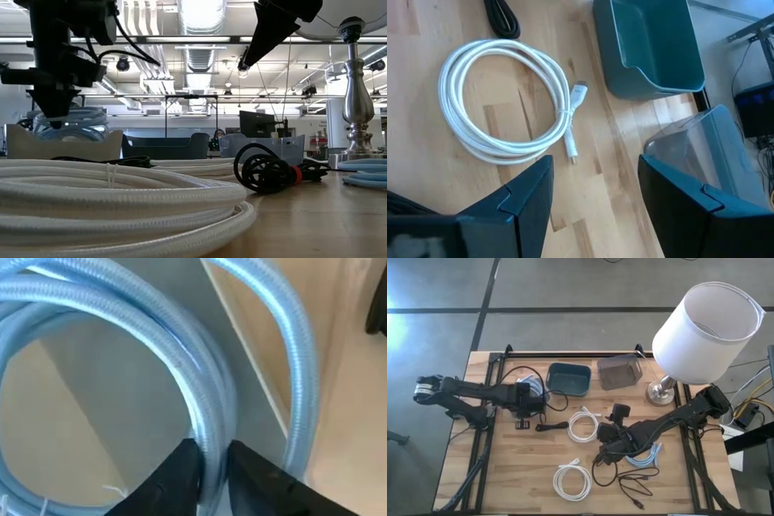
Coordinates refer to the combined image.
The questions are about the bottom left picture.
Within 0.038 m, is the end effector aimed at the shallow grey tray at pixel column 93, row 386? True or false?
False

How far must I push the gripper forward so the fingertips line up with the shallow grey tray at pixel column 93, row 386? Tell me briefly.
0.076 m ahead.

